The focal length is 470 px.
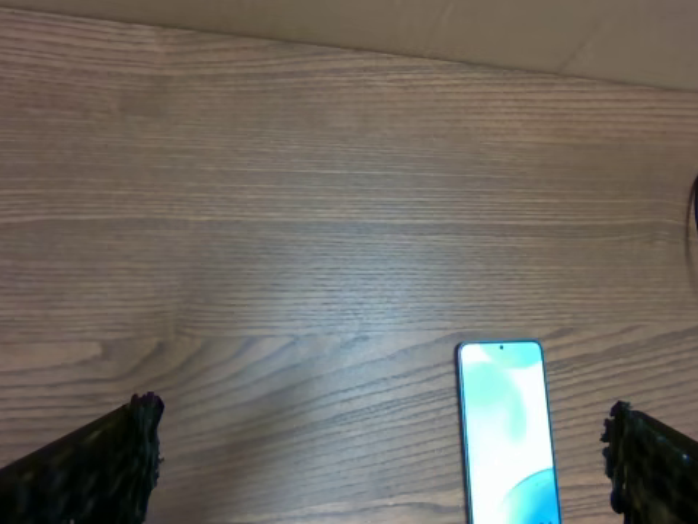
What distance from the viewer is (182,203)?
371 millimetres

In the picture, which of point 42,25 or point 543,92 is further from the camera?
point 543,92

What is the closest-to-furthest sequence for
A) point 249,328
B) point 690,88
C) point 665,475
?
1. point 665,475
2. point 249,328
3. point 690,88

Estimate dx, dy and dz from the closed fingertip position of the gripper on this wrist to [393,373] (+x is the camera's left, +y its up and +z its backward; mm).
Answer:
(-28, -53, -272)

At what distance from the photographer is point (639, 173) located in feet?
1.486

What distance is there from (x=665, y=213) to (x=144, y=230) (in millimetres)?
476

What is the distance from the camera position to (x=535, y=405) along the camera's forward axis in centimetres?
37.1

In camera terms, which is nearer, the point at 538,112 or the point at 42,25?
the point at 42,25

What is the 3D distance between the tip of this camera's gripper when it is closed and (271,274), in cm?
28.3

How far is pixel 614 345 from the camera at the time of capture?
40.4 cm

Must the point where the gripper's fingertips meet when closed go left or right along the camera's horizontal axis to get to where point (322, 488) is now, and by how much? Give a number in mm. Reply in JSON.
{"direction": "left", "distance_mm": 26}

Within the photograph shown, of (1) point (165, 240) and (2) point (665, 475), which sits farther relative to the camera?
(1) point (165, 240)

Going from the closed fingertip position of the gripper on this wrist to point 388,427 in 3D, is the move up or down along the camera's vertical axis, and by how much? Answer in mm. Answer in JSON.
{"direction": "down", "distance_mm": 91}

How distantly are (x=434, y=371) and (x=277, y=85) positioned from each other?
0.893 feet

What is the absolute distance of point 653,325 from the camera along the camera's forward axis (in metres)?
0.416

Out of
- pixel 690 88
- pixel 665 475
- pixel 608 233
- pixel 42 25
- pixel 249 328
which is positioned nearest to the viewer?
pixel 665 475

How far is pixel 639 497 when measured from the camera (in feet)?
0.269

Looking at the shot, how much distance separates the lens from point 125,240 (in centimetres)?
35.7

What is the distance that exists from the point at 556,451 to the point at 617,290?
0.518ft

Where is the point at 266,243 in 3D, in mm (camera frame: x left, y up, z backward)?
(63, 14, -374)

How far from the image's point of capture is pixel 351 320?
0.371 m

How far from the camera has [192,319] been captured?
1.155ft

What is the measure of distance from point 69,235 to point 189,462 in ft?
0.594

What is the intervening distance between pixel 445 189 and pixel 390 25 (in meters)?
0.149

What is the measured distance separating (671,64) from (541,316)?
301 millimetres

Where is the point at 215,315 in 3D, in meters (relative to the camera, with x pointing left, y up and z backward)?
(0.097, -0.039, -0.356)

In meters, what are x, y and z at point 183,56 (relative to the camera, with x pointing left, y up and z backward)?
(0.135, 0.169, -0.399)
